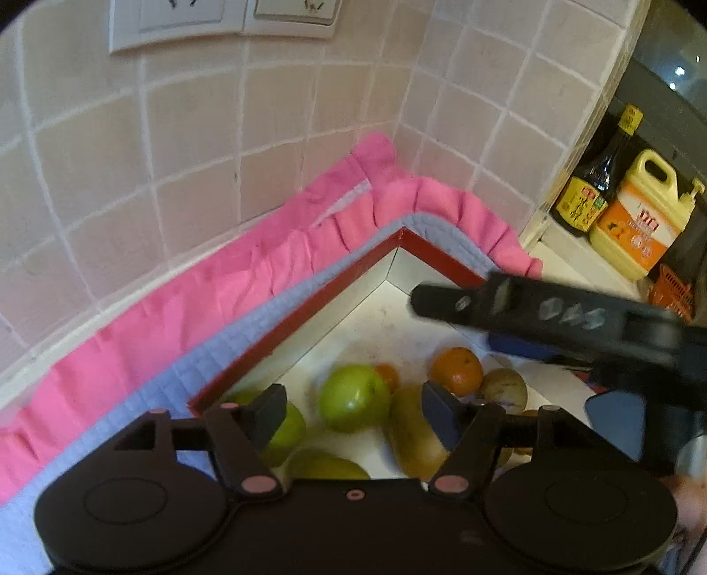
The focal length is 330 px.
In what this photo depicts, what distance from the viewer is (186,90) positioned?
0.158 meters

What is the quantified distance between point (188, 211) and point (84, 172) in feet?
0.320

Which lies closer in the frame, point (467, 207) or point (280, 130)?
point (280, 130)

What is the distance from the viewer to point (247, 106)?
0.204 m

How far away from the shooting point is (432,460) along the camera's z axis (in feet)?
0.610

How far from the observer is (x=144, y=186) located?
0.603 ft

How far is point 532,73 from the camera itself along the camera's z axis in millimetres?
224

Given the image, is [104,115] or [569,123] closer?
[104,115]

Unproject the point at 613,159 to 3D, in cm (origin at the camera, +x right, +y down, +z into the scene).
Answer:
(43.1, -24.8, 38.2)

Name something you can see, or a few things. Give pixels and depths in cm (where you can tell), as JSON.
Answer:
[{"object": "yellow jug", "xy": [641, 221]}, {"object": "green apple", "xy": [356, 398], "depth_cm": 19.9}, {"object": "bigger orange", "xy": [458, 370], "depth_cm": 24.3}, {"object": "small orange", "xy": [389, 375]}, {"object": "dark sauce bottle", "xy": [597, 182], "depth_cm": 41.0}, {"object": "grey quilted mat", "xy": [186, 372], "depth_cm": 22.0}]

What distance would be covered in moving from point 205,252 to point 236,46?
0.569ft

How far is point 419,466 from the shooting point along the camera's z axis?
0.614 ft

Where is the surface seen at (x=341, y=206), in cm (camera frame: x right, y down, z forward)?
(-1.3, -10.9, 34.3)

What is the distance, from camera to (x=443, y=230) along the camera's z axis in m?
0.336

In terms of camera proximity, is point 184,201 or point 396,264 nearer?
point 184,201

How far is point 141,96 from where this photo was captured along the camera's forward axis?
0.448 feet

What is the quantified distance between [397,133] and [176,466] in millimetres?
409

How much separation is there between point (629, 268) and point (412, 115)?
1.530 feet
